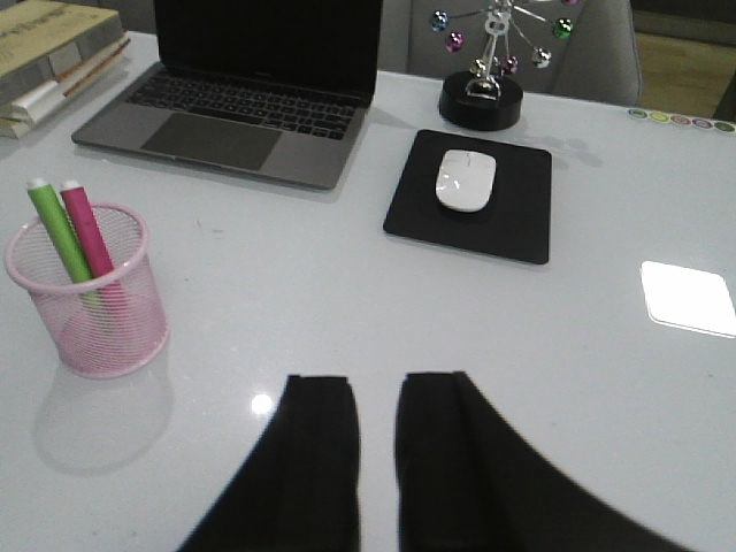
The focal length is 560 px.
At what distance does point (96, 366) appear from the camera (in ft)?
1.36

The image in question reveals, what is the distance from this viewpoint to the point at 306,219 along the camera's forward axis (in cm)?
57.5

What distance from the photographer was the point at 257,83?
2.479ft

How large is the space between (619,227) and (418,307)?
252 millimetres

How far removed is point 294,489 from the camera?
3.13 inches

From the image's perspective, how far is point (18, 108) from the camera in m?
0.63

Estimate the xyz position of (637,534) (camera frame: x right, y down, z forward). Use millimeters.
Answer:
(32, 32, 67)

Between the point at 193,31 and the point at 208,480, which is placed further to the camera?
the point at 193,31

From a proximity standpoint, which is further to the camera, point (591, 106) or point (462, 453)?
point (591, 106)

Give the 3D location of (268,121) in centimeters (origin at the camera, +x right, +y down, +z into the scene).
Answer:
(-11.6, -17.2, 68.8)

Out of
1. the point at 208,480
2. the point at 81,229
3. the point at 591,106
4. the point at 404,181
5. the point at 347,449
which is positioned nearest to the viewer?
the point at 347,449

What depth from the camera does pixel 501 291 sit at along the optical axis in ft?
1.69

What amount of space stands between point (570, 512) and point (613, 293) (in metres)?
0.49

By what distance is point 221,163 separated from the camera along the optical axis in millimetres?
620

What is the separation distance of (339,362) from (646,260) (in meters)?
0.33

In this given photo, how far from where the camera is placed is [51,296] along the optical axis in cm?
36.1

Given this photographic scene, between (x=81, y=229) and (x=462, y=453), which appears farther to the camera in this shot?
(x=81, y=229)

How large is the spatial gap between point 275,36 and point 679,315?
0.57m

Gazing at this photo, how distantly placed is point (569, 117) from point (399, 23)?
329 millimetres

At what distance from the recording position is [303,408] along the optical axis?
0.335 ft

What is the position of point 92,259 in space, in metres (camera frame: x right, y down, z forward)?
(-0.195, -0.003, 0.408)

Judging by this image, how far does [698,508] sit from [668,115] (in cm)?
56.6

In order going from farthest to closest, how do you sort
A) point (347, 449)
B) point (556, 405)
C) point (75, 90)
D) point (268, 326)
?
point (75, 90), point (268, 326), point (556, 405), point (347, 449)
